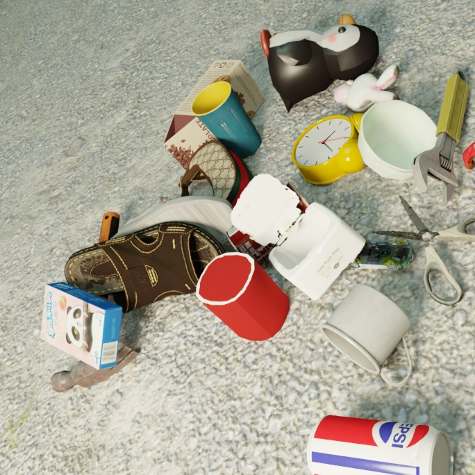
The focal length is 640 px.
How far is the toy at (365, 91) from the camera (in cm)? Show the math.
Endpoints: (333, 98), (398, 74)
True size ≈ 11.3 cm
Size in pixels = √((398 - 333)² + (98 - 74)²) = 69 px
Depth = focal length × true size / size in pixels = 640 × 11.3 / 69 = 104.8 cm
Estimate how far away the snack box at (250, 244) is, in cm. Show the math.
Endpoints: (238, 251), (304, 197)
True size ≈ 12.3 cm
Size in pixels = √((304 - 238)² + (251 - 197)²) = 85 px
Depth = focal length × true size / size in pixels = 640 × 12.3 / 85 = 92.6 cm
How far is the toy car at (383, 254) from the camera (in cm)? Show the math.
Endpoints: (357, 255), (413, 257)
True size ≈ 7.1 cm
Size in pixels = √((413 - 357)² + (257 - 255)²) = 56 px
Depth = focal length × true size / size in pixels = 640 × 7.1 / 56 = 81.1 cm
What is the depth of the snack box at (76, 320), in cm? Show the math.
Endpoints: (47, 284), (114, 365)
True size ≈ 15.3 cm
Size in pixels = √((114 - 47)² + (365 - 284)²) = 105 px
Depth = focal length × true size / size in pixels = 640 × 15.3 / 105 = 93.3 cm
